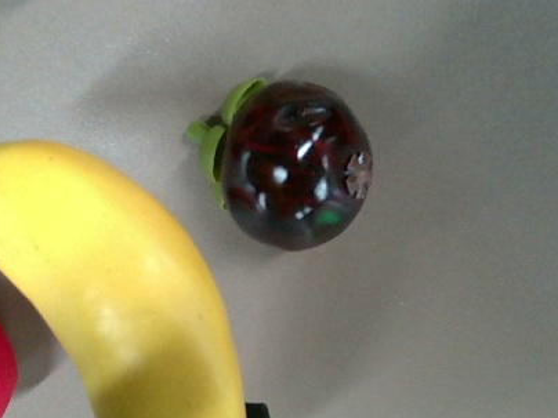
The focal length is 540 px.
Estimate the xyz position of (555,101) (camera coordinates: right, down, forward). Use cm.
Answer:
(11.2, -4.4, 23.5)

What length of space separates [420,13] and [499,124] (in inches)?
2.25

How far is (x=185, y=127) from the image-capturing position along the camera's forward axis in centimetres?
23.1

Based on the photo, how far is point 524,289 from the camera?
258 millimetres

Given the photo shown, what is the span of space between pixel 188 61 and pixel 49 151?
0.386ft

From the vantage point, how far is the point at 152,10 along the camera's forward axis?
217mm

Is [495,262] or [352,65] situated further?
[495,262]

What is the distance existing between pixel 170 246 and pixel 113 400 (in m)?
0.036

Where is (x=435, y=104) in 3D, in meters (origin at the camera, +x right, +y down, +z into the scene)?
(0.064, -0.043, 0.233)

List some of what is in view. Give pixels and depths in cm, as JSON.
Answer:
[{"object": "banana", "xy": [107, 300], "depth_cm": 10.8}]

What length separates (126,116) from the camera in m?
0.228

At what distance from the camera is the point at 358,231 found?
247mm

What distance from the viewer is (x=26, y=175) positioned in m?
0.110

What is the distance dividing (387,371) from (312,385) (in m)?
0.038

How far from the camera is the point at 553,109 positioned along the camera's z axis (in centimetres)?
23.6

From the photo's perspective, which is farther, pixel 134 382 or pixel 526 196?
pixel 526 196

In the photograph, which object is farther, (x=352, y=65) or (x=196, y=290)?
(x=352, y=65)

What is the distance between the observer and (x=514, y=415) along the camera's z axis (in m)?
0.278
